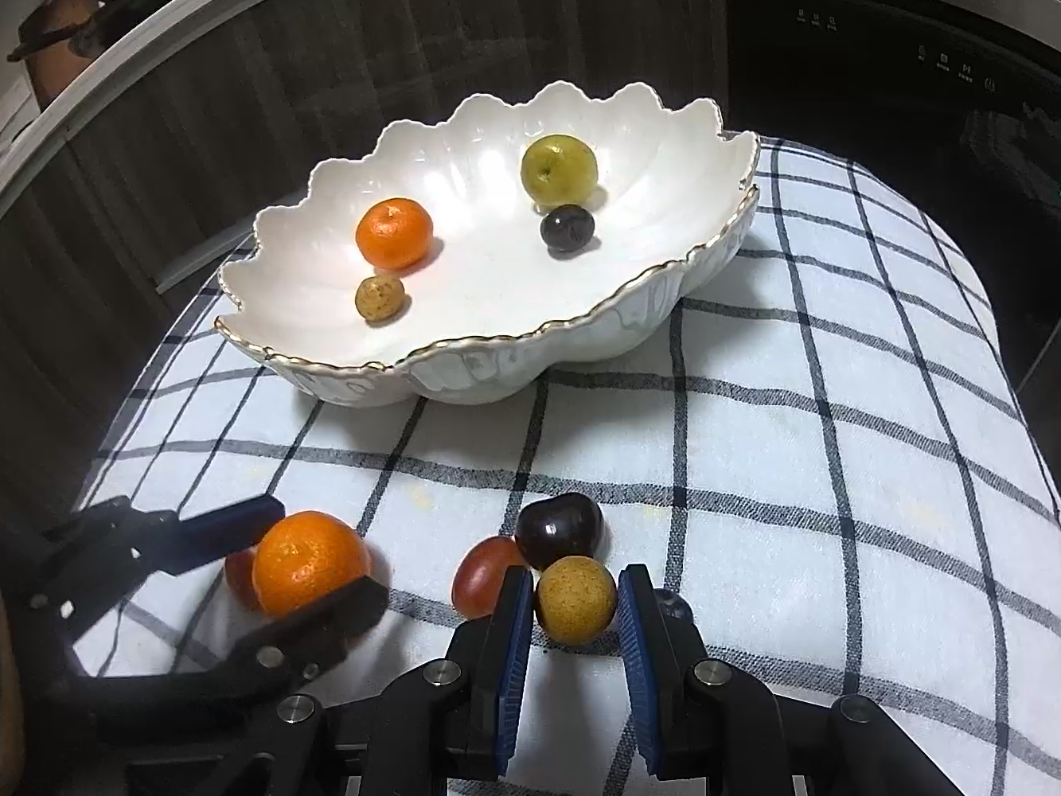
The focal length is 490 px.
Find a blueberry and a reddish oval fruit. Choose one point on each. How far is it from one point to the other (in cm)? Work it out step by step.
Blueberry: at (569, 228), depth ≈ 23.4 cm
Reddish oval fruit: at (481, 572), depth ≈ 14.7 cm
Offset across the image ≈ 15.3 cm
Depth offset = 23.4 - 14.7 = 8.7 cm
Distance = √(offset across the image² + depth offset²) = √(15.3² + 8.7²) = 17.6 cm
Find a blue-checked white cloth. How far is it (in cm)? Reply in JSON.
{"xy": [813, 454], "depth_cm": 16.6}
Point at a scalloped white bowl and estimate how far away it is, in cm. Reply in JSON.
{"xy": [494, 310], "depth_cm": 23.2}
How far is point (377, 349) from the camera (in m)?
0.228
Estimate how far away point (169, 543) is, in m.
0.119
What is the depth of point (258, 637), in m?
0.100
